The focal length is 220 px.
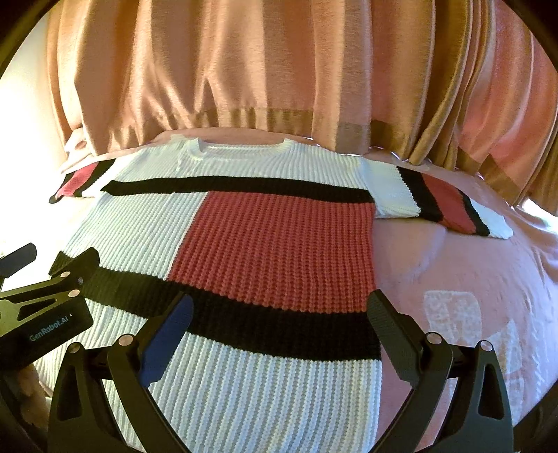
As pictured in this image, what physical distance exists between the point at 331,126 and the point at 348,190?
0.570 ft

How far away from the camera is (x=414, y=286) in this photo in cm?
19.2

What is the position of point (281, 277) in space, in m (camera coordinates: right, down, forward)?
(0.005, 0.041, 0.201)

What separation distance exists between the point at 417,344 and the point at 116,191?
442 millimetres

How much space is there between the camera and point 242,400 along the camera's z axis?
0.402 feet

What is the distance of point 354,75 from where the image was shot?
0.293 m

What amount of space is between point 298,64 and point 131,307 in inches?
18.99

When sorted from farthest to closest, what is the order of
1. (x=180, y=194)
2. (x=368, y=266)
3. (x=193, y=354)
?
1. (x=180, y=194)
2. (x=368, y=266)
3. (x=193, y=354)

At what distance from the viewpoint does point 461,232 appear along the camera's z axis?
0.251 metres

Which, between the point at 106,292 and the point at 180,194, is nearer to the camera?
the point at 106,292

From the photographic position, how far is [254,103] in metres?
0.414

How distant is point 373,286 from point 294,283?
77 mm

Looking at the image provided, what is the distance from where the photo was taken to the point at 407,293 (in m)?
0.187

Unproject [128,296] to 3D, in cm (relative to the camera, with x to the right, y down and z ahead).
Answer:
(-14.9, 6.2, 17.4)

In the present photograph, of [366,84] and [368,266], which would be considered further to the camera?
[366,84]

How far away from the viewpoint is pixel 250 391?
0.421 feet

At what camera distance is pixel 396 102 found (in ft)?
1.104

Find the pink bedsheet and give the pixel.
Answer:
[471, 279]
